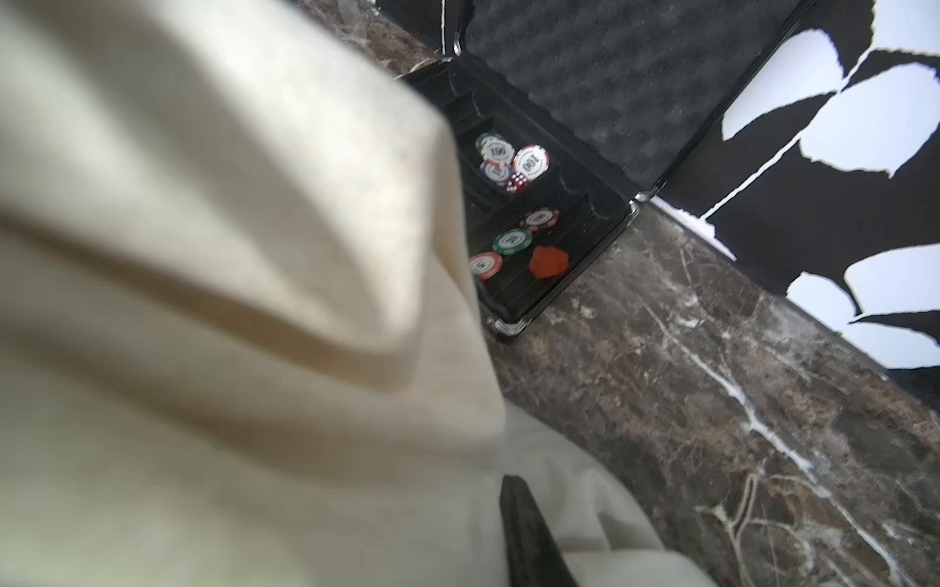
fingertips to the black case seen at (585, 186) (m) = 0.34
